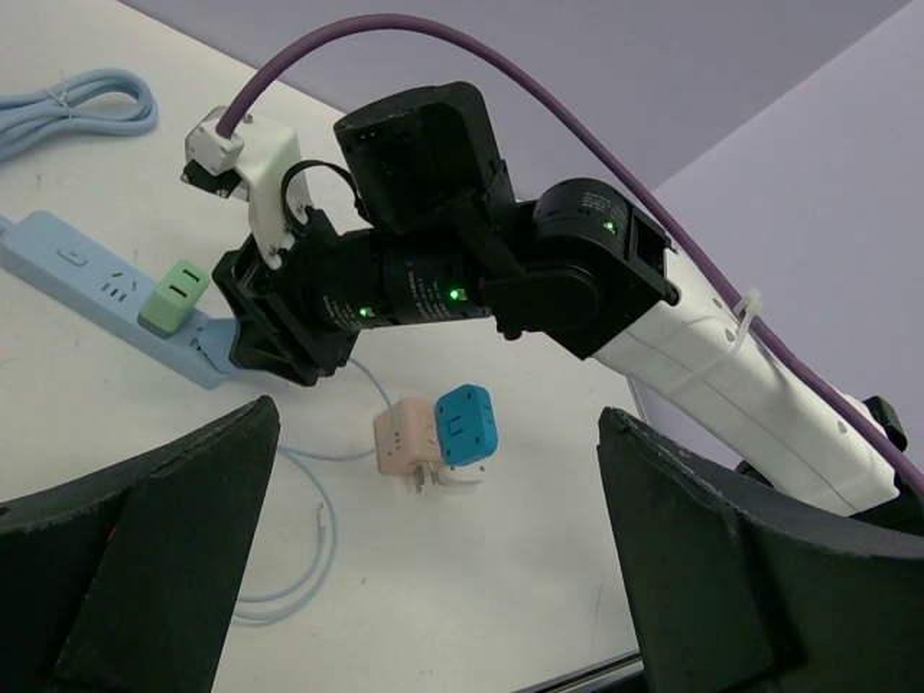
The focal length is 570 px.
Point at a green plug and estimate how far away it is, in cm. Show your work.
Position in the image: (184, 285)
Edge pixels: (151, 331), (196, 267)
Span in pixels = sqrt((196 - 151)**2 + (331 - 267)**2) = 78 px
Actual span ~ 5.6 cm
Depth = focal length * actual span / span in pixels = 570 * 5.6 / 78 = 40.9 cm
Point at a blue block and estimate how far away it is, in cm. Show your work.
Position in the image: (467, 429)
Edge pixels: (458, 389), (473, 462)
Span in pixels = sqrt((473 - 458)**2 + (462 - 389)**2) = 75 px
Actual span ~ 6.6 cm
Depth = focal length * actual span / span in pixels = 570 * 6.6 / 75 = 50.2 cm
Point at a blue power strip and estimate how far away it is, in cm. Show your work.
Position in the image: (44, 249)
Edge pixels: (98, 324), (132, 267)
Span in pixels = sqrt((132 - 98)**2 + (324 - 267)**2) = 66 px
Actual span ~ 4.9 cm
Depth = focal length * actual span / span in pixels = 570 * 4.9 / 66 = 42.3 cm
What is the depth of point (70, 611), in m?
0.07
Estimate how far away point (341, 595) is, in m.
0.45
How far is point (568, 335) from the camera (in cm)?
28.7
